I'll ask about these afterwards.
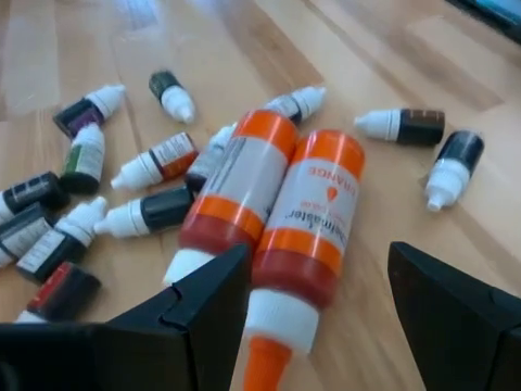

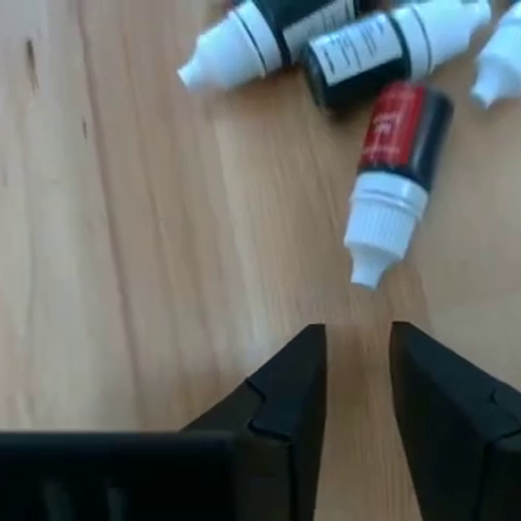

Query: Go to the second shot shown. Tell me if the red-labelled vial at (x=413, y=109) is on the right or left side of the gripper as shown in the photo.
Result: right
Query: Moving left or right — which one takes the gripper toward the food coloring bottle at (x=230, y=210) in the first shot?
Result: left
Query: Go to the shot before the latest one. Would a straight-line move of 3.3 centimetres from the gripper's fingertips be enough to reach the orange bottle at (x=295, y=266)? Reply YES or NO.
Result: YES
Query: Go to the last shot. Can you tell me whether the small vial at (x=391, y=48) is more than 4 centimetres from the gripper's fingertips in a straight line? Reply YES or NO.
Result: YES
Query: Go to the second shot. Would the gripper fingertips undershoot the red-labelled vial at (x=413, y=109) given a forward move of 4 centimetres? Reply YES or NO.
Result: NO
